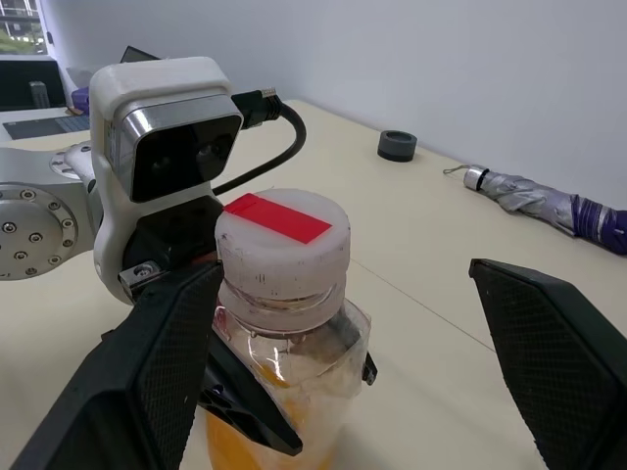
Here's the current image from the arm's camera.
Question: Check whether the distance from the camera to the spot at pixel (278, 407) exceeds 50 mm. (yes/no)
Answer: Yes

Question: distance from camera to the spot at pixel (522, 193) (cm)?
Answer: 53.1 cm

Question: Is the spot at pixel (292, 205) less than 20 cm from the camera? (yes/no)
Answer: Yes

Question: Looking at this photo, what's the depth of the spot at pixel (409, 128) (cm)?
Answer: 74.7 cm

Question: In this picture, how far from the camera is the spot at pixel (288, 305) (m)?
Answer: 0.116 m

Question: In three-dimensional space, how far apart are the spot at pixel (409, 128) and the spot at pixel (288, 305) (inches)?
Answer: 27.6 in

